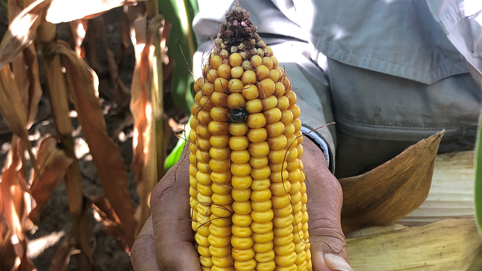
Q1. Depth to the sunlit leaf at x=389, y=187, please. Report lengths in inches. A rough figure will do.
A1. 10 in

